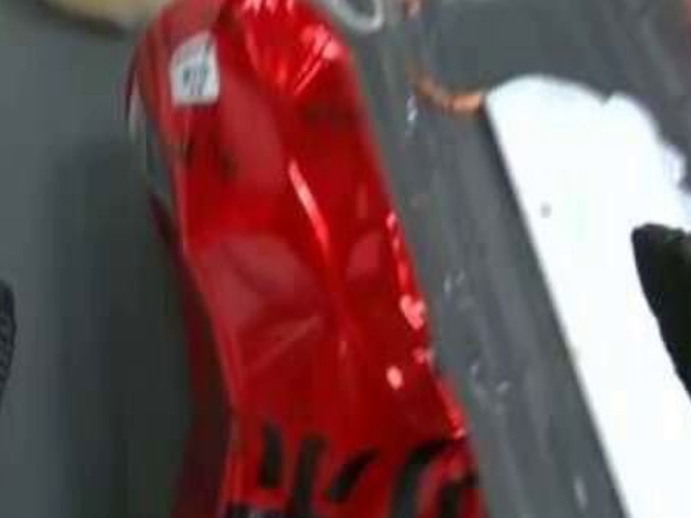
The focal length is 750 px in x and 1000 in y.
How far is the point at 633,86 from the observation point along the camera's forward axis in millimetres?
273

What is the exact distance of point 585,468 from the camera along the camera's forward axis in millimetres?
206

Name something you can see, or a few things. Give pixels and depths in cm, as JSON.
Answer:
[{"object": "can", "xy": [319, 389], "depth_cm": 14.9}]

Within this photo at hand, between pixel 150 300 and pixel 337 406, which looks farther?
pixel 150 300

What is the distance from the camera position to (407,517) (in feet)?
0.474

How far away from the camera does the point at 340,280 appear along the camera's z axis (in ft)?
0.535

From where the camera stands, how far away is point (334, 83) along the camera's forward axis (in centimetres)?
18.6

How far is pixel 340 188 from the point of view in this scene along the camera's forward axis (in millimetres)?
173

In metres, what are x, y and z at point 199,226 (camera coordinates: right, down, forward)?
(-0.031, -0.005, 0.156)

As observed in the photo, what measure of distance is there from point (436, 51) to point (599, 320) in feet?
0.287

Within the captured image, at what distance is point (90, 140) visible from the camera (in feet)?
0.742

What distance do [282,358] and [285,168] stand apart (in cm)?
3.7

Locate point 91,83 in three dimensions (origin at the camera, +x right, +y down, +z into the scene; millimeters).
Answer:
(-83, -43, 237)

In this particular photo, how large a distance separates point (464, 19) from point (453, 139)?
0.045m

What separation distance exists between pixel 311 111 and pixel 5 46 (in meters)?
0.124

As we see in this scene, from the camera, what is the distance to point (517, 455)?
7.89 inches
